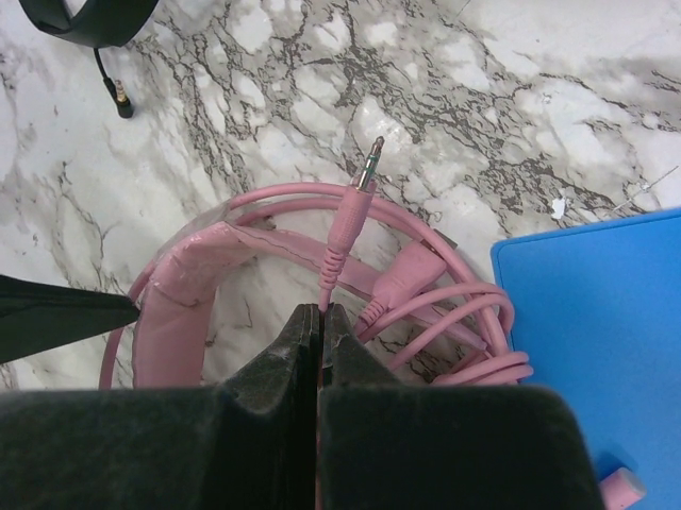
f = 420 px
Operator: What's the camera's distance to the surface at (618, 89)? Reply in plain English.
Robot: From where the picture was taken, the surface at (618, 89) is about 167 mm away.
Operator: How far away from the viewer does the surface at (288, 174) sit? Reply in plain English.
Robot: The z-distance from the camera to the surface at (288, 174) is 212 mm.
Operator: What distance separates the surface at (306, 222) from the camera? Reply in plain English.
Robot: The depth of the surface at (306, 222) is 211 mm.
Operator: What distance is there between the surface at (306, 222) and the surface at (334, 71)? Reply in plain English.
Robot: The estimated distance from the surface at (334, 71) to the surface at (306, 222) is 75 mm.
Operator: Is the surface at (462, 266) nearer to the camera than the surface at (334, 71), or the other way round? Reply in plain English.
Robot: Of the surface at (334, 71) and the surface at (462, 266), the lower depth value goes to the surface at (462, 266).
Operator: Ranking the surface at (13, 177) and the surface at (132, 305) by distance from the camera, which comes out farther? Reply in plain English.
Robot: From the camera's viewpoint, the farther of the surface at (13, 177) and the surface at (132, 305) is the surface at (13, 177).
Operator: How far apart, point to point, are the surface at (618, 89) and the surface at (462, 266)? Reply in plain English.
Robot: The estimated distance from the surface at (462, 266) to the surface at (618, 89) is 98 mm.
